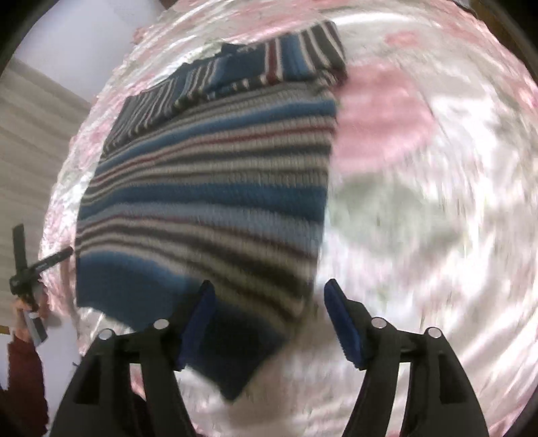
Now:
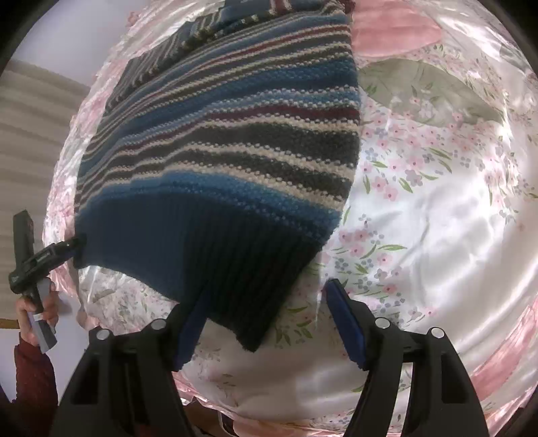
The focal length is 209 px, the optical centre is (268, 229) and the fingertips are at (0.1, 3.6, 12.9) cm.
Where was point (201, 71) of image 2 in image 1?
[192, 152]
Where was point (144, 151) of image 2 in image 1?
[140, 227]
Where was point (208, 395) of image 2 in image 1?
[200, 423]
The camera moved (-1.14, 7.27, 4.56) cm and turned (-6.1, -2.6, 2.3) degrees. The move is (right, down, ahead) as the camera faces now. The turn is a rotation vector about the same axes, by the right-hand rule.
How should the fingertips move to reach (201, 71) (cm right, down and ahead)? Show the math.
Same point in image 1: (192, 152)
Lens distortion: too large to triangulate
Estimated depth ≈ 19.6 cm
Right of the camera ≈ -8.4 cm
Down from the camera ≈ -19.9 cm
From the fingertips = (right, down, depth) - fingertips = (-8.4, -19.9, 19.6) - (0.1, 3.6, 12.9) = (-8.5, -23.5, 6.7) cm
Between the fingers? no
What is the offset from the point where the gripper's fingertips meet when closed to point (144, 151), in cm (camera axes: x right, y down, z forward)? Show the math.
Same point in image 1: (140, 227)
Lens distortion: too large to triangulate
Estimated depth ≈ 20.9 cm
Right of the camera ≈ -15.2 cm
Down from the camera ≈ -9.5 cm
From the fingertips = (right, down, depth) - fingertips = (-15.2, -9.5, 20.9) - (0.1, 3.6, 12.9) = (-15.3, -13.1, 8.0) cm
Between the fingers? no
